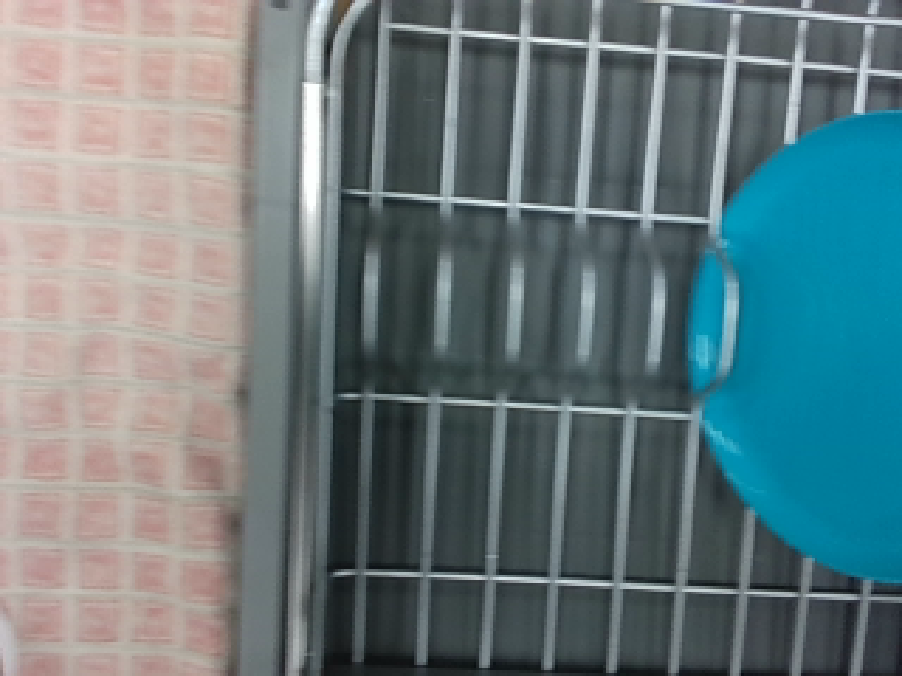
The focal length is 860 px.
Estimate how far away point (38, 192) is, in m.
0.329
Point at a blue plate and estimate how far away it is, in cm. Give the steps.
Position in the image: (818, 367)
Edges: (794, 142), (794, 547)
Apparent size = 547 - 142 = 405 px
Physical size ≈ 16.7 cm
Distance from the camera = focal length × physical size / apparent size = 860 × 16.7 / 405 = 35.5 cm
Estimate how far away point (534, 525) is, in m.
0.420
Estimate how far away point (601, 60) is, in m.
0.403
